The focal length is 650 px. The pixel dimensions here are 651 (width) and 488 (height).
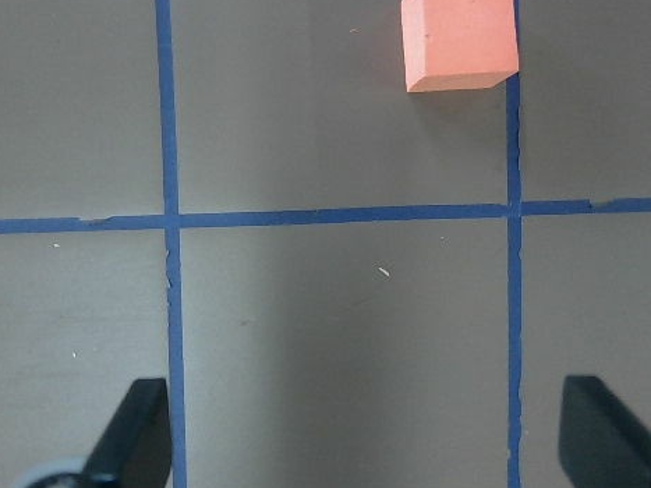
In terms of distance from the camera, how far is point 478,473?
0.47m

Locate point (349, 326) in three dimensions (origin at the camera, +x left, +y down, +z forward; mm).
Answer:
(-17, 59, 465)

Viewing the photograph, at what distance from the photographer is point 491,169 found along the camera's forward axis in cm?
46.2

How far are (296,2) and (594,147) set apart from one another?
0.765 ft

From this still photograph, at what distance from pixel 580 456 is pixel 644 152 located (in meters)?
0.39

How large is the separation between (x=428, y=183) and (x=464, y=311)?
9.5cm

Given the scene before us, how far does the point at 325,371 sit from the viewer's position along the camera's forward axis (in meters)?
0.47

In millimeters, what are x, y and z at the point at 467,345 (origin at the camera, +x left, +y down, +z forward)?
(-102, 72, 469)

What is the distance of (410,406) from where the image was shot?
18.51 inches

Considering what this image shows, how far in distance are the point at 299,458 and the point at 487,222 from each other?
0.706 ft

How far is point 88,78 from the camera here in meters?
0.45

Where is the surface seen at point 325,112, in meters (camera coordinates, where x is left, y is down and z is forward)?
(0.000, -0.092, 0.454)

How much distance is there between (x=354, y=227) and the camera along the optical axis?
460mm

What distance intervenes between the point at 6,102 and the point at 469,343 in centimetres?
36.5

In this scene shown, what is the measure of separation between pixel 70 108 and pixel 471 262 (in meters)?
0.30

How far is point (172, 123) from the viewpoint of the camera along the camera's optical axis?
450 mm

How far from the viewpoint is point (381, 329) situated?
466 millimetres

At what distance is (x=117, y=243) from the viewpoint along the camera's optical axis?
454 millimetres
